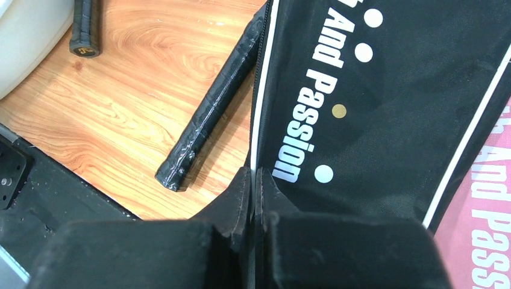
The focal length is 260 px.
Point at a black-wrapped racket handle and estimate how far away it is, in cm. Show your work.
Location: (175, 168)
Opposite edges: (208, 91), (229, 103)
Size in pixels = √((229 - 208)² + (103 - 91)²) = 24 px
True size ≈ 2.1 cm
Depth = focal length · true size / size in pixels = 260 · 2.1 / 24 = 22.8 cm
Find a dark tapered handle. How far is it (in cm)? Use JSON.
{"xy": [84, 43], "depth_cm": 29.2}
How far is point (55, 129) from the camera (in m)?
0.317
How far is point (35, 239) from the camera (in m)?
0.290
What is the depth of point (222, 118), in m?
0.242
